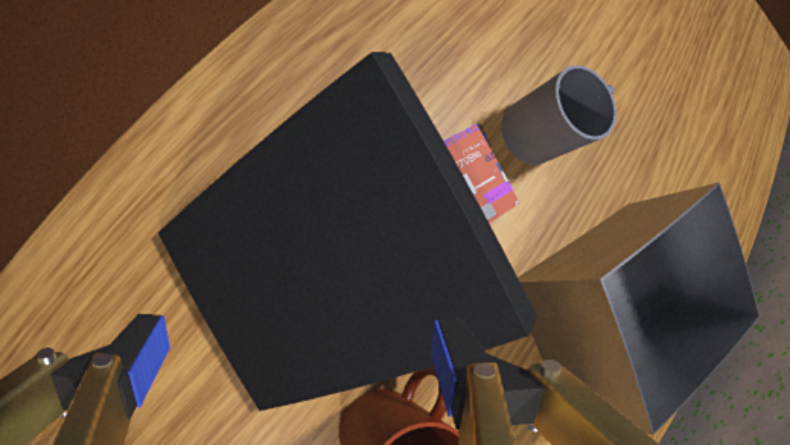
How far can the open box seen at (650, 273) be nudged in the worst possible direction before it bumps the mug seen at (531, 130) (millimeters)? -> 86
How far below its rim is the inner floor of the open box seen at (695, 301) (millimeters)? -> 133
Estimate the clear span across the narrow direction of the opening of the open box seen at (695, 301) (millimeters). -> 141
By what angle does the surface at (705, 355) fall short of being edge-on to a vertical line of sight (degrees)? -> 0
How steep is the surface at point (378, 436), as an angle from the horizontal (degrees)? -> 90
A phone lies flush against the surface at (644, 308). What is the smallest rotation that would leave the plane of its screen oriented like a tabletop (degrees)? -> 0
